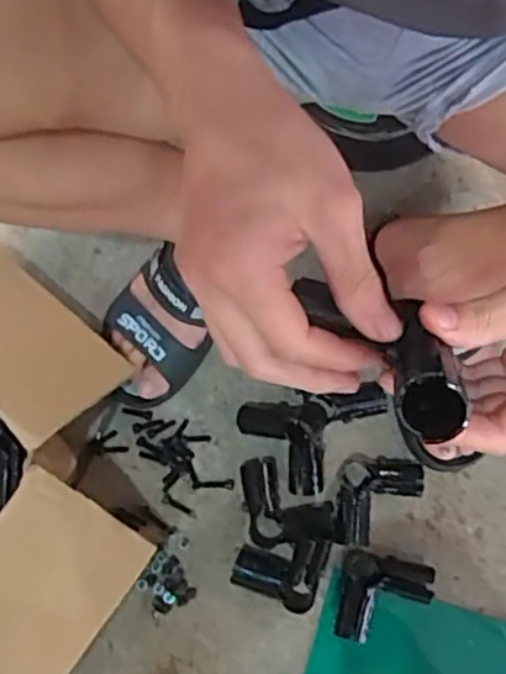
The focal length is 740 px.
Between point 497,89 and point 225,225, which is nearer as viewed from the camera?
point 225,225

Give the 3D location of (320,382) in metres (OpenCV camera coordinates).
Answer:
(0.031, 0.021, 0.343)

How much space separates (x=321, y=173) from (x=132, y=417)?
48.6cm

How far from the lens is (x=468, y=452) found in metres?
0.71

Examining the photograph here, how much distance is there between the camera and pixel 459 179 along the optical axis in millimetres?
779

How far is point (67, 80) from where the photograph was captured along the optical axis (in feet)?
1.44

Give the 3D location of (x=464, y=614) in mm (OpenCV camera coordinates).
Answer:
(205, 268, 716)

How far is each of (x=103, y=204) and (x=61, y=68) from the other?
0.403 ft

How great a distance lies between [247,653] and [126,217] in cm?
42.5

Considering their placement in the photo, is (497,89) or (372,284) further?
(497,89)

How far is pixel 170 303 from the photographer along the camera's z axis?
691mm

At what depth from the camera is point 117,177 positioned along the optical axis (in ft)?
1.74

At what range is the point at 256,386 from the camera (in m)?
0.76

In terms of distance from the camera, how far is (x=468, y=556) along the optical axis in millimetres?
724

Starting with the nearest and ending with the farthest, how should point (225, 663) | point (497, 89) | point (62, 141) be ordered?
point (62, 141) → point (497, 89) → point (225, 663)

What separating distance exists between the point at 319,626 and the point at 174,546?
0.522 feet

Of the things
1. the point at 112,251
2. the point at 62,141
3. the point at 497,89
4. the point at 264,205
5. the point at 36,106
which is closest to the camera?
the point at 264,205

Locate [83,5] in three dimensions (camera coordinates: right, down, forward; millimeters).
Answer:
(-102, -199, 443)

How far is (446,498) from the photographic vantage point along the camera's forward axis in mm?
733

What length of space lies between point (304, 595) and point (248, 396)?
19.7 centimetres

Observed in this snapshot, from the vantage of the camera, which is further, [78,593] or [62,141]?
[78,593]

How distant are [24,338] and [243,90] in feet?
1.39

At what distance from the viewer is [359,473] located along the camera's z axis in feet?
2.40
